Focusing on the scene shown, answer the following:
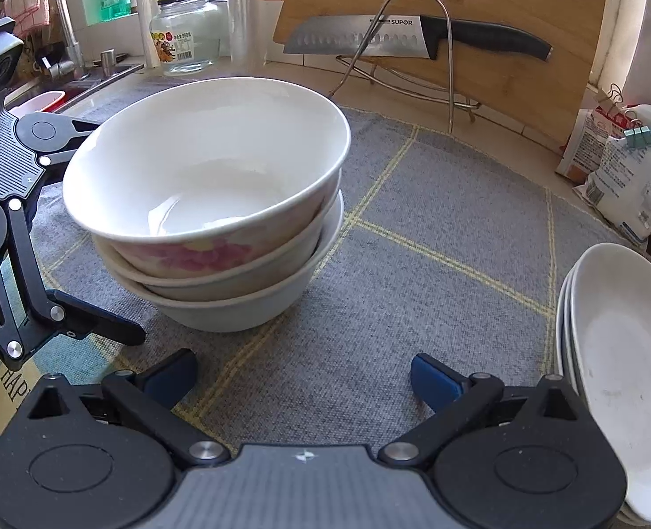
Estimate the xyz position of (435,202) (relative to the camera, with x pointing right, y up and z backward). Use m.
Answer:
(0.082, 0.047, -0.234)

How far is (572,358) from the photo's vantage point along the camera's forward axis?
0.113 meters

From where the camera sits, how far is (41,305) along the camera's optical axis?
0.332ft

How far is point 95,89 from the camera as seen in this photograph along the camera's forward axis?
1.305 feet

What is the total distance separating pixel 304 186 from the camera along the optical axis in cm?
14.3

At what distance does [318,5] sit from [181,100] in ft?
0.920

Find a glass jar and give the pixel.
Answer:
(185,36)

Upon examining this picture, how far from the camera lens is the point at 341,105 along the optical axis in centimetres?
32.8

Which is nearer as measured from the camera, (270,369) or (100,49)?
(270,369)

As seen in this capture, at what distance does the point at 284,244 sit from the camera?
10.2cm

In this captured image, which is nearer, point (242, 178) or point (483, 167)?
point (242, 178)

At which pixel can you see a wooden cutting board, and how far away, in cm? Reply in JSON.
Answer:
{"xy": [494, 63], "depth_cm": 24.2}

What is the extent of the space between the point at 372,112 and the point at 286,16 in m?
0.173

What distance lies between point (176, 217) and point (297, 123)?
7.1cm

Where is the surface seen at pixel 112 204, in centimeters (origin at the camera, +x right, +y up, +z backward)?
(-8.7, 2.6, -11.3)

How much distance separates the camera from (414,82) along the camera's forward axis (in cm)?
33.8

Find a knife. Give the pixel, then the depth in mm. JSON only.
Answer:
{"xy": [405, 36], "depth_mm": 267}

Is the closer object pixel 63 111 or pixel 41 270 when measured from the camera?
pixel 41 270

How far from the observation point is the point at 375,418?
13.4 cm

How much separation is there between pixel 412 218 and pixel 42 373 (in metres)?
0.254
